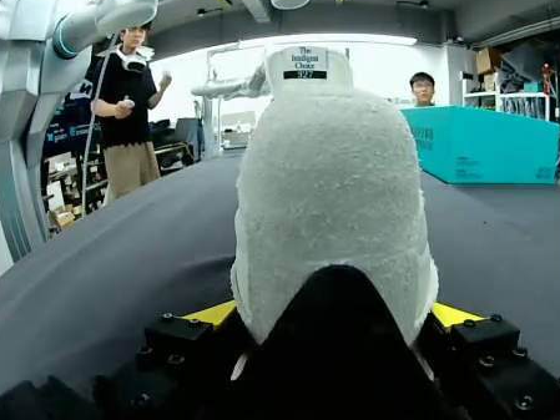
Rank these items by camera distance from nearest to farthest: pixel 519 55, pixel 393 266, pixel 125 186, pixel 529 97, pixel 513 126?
pixel 393 266 < pixel 513 126 < pixel 125 186 < pixel 519 55 < pixel 529 97

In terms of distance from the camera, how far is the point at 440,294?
0.464 feet

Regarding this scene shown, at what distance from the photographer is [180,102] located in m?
4.69

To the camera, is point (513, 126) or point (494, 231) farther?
point (513, 126)

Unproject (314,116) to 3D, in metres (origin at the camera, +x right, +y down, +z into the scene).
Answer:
(0.008, -0.024, 0.063)

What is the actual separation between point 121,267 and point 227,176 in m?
0.39

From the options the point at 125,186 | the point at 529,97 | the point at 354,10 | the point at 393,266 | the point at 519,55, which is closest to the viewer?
the point at 393,266

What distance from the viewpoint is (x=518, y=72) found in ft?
6.20

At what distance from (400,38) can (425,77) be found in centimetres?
323.2

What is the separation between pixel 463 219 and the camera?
0.796 feet

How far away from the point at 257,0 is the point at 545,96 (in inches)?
171.42

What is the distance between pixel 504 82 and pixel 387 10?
2617 millimetres

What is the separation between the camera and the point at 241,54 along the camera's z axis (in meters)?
2.05

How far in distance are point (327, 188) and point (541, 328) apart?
0.16 m

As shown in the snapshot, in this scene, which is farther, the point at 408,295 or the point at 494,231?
the point at 494,231

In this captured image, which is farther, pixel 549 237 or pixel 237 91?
pixel 237 91

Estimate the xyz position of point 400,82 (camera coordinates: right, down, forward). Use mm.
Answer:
(2099, -2350, 3998)

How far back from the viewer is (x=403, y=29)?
3.65m

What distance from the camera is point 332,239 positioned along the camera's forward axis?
0.217ft

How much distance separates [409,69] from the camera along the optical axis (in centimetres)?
391.1

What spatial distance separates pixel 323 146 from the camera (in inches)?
2.48

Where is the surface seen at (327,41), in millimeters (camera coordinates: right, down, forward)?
(724, -3102, 4063)

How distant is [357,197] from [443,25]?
5.73 meters
